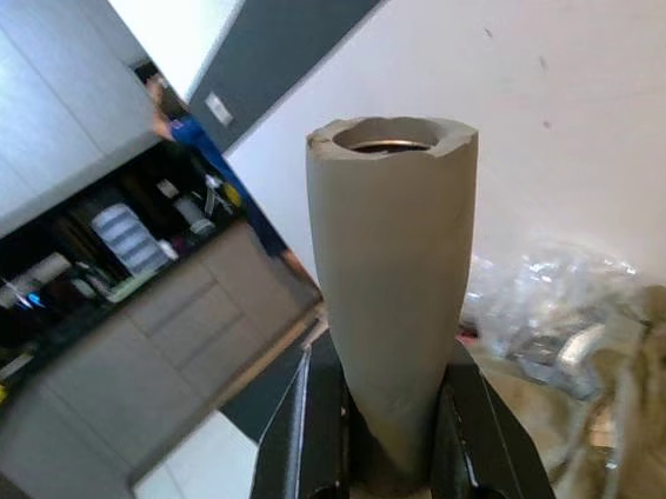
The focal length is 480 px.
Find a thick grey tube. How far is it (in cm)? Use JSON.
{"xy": [392, 212], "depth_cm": 6.1}
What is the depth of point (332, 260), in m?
0.066
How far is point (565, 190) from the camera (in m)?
0.835
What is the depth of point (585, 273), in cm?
82.5
